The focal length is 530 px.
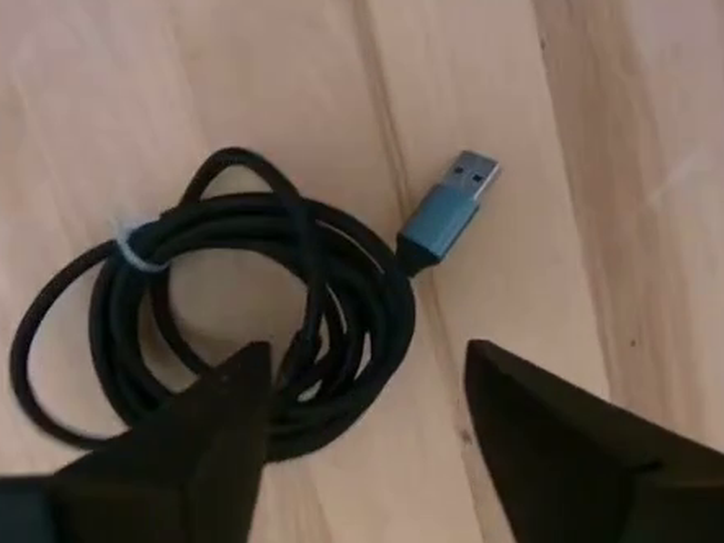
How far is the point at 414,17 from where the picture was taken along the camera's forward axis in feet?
0.491

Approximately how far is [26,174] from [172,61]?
55 millimetres

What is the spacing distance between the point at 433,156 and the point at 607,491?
0.360 ft

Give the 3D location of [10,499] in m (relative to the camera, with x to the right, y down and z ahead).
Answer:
(-0.023, 0.015, 0.033)

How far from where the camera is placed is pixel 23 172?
148mm

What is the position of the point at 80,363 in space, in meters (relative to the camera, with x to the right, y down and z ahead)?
(-0.088, 0.029, 0.158)

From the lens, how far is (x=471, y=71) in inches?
6.03

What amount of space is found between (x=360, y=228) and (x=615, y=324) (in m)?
0.088

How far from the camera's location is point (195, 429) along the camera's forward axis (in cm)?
6.6

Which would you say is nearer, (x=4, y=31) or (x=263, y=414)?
(x=263, y=414)

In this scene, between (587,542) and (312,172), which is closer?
(587,542)

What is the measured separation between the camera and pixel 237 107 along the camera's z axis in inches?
5.90

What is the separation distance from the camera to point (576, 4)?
15.2 centimetres

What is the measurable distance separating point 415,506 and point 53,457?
4.69 inches

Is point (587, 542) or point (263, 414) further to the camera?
point (263, 414)

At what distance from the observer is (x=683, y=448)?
6.6 centimetres

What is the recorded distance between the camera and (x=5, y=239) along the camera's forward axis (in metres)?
0.151
